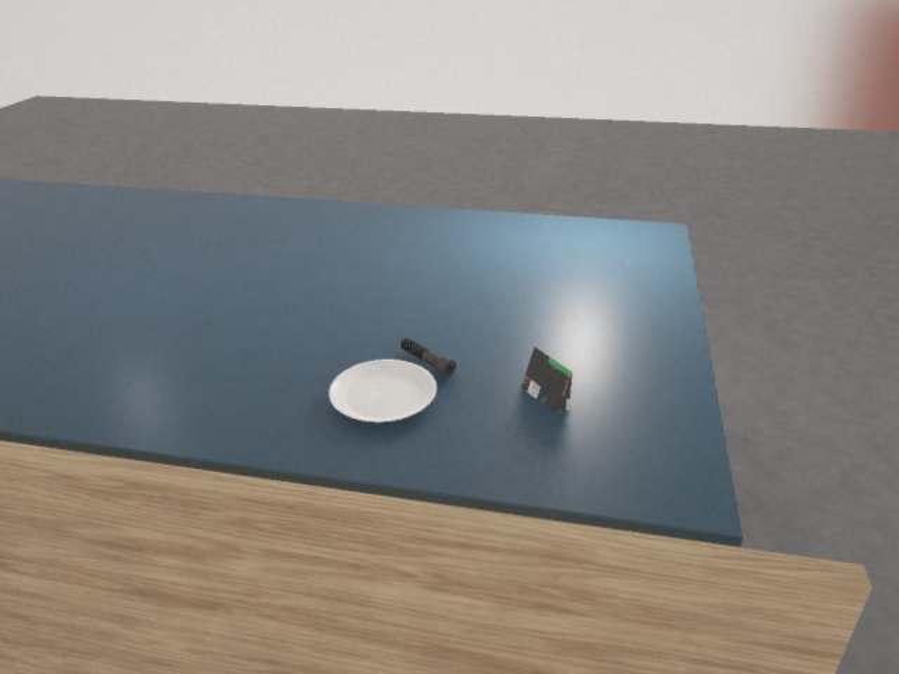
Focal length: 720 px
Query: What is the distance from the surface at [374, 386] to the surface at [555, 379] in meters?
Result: 0.266 meters
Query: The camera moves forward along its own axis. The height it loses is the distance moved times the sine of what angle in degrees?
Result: 31°
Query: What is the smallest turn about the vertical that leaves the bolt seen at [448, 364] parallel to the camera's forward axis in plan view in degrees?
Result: 43°
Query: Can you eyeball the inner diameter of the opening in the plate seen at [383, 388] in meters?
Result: 0.149 meters
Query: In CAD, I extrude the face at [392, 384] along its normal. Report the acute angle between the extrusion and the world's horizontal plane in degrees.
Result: 90°
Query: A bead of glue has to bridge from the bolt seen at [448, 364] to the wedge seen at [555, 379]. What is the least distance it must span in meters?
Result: 0.103 meters
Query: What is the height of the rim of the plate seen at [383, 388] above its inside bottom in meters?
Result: 0.013 meters
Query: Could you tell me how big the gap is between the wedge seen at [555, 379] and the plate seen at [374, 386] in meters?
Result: 0.127 meters
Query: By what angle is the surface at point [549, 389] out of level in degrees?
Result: 71°
